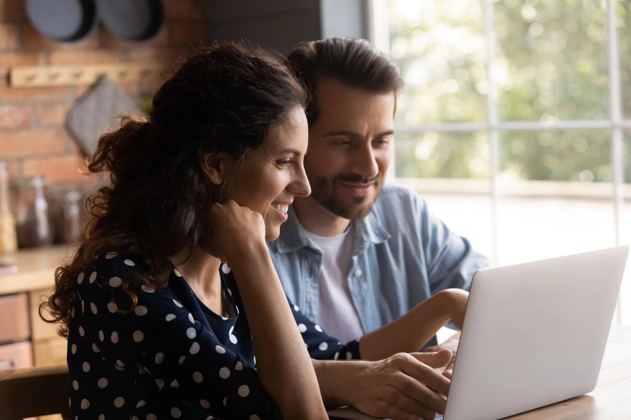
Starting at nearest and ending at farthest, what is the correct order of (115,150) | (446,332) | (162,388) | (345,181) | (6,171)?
1. (162,388)
2. (115,150)
3. (345,181)
4. (446,332)
5. (6,171)

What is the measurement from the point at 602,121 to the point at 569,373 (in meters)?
1.17

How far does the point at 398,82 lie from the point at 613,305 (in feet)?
2.69

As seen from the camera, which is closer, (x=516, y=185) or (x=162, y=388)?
(x=162, y=388)

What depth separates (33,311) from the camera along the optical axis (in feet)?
7.40

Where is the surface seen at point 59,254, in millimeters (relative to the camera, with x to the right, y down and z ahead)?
(-852, 147, 2539)

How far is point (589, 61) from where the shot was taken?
7.06 feet

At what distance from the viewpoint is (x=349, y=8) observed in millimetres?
2662

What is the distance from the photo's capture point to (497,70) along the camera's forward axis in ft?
7.82

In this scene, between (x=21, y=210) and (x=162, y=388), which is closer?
(x=162, y=388)

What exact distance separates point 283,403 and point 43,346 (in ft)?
4.78

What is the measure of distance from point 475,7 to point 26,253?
1709 mm

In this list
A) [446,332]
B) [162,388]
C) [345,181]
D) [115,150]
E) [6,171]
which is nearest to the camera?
[162,388]

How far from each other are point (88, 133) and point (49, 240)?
0.43 m

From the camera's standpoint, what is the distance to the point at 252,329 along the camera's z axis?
1.12m

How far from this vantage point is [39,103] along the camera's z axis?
2785 millimetres

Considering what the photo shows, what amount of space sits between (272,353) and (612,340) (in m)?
0.80

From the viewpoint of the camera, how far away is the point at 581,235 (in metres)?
2.34

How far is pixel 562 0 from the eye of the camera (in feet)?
7.18

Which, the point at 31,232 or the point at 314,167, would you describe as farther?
the point at 31,232

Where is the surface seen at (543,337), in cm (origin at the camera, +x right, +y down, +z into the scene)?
(32, 18, 107)

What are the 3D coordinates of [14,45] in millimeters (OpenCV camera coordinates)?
(-1075, -587, 2717)

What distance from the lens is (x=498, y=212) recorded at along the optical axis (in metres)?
2.42
